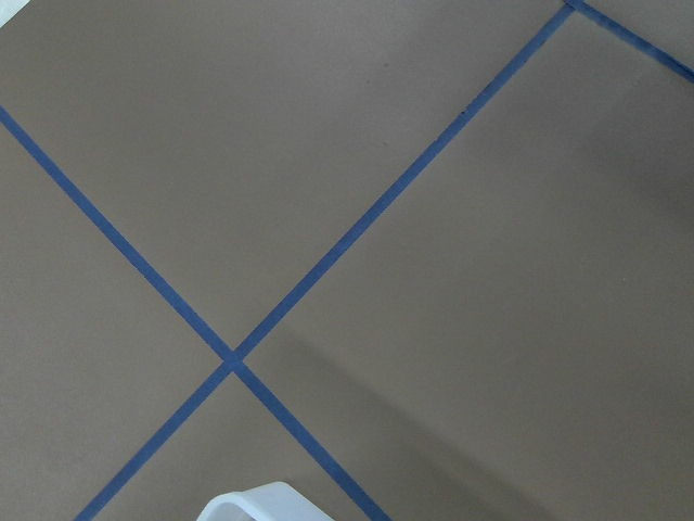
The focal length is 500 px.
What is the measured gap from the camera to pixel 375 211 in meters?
0.39

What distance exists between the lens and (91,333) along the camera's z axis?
15.58 inches

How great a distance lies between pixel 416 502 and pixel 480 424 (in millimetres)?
68

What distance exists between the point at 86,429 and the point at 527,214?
14.51 inches

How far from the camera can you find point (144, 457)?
369 millimetres

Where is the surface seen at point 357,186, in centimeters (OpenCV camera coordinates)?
(0.8, -6.1, 39.9)

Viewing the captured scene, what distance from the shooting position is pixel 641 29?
40.2cm

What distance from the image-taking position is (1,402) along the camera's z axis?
1.282 feet

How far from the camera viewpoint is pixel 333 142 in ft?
1.34

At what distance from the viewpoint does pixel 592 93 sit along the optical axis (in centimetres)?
39.4

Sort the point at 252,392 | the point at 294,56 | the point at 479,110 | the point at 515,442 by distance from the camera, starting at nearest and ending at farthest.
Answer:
the point at 515,442
the point at 252,392
the point at 479,110
the point at 294,56

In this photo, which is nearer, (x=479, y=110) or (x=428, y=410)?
(x=428, y=410)

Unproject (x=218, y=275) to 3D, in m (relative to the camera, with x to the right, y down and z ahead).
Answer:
(-0.101, 0.009, 0.395)

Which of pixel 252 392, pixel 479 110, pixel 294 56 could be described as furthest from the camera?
pixel 294 56

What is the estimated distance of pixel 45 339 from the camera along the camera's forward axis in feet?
1.31

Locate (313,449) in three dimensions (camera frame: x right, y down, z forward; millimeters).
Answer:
(-24, 132, 357)

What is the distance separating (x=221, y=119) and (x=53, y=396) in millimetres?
257

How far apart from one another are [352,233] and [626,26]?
277mm

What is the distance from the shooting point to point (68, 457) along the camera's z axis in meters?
0.38

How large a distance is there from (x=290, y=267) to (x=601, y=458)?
0.833 ft

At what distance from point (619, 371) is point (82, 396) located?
392mm

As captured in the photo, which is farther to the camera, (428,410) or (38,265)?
(38,265)

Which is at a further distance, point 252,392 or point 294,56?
point 294,56
